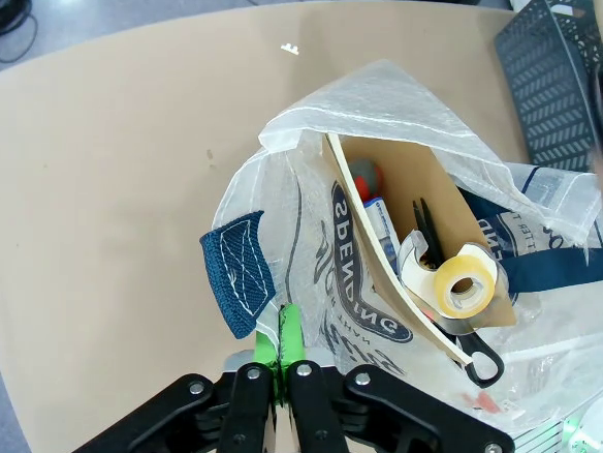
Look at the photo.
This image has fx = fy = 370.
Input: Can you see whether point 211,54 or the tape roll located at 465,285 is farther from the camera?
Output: Point 211,54
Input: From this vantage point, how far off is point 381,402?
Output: 3.7 in
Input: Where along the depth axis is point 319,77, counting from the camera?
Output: 15.3 in
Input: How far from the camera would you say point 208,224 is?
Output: 14.4 in
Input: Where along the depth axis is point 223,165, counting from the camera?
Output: 14.6 in
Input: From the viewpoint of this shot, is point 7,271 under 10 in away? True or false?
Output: False
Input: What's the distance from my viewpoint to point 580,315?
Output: 9.7 in
